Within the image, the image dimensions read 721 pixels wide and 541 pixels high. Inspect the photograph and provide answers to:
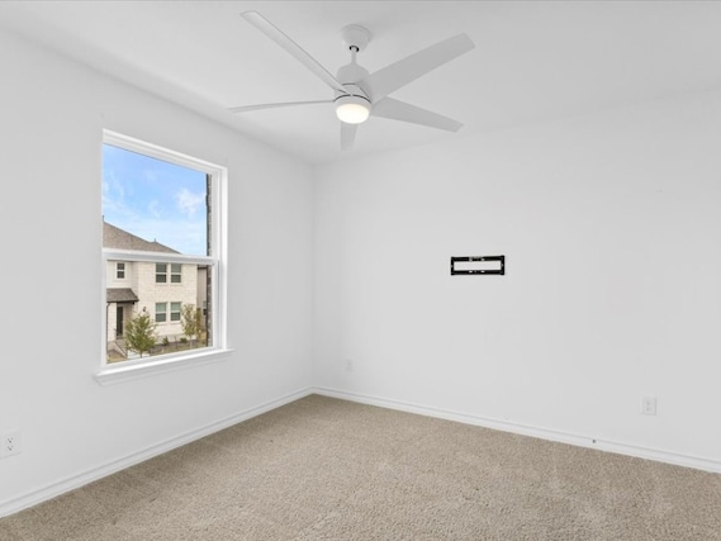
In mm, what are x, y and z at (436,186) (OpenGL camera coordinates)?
(682, 747, -3637)

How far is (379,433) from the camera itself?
3193mm

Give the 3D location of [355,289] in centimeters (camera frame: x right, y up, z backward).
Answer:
(-5, -19, -410)

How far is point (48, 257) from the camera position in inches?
90.2

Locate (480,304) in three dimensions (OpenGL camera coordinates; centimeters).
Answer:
(101, -29, -340)

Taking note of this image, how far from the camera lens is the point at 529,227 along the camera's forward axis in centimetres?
320

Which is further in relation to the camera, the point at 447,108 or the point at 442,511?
the point at 447,108

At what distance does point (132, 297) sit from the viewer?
2.81m

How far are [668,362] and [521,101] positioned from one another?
6.64ft

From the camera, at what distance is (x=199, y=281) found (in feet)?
10.9

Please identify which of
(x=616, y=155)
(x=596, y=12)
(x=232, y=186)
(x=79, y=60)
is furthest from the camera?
(x=232, y=186)

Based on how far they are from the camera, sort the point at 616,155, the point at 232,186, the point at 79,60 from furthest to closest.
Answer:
the point at 232,186
the point at 616,155
the point at 79,60

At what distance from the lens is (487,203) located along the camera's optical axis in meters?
3.39

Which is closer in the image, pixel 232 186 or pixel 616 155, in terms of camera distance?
pixel 616 155

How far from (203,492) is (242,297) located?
1.59 meters

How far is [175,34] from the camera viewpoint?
2.12 m

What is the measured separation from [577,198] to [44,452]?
373 centimetres

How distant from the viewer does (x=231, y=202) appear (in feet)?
11.2

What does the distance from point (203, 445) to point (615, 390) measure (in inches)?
117

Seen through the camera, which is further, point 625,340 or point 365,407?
point 365,407

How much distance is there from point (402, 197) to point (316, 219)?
3.40ft

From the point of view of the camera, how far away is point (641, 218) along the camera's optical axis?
9.08 feet

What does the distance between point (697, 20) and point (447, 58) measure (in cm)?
127
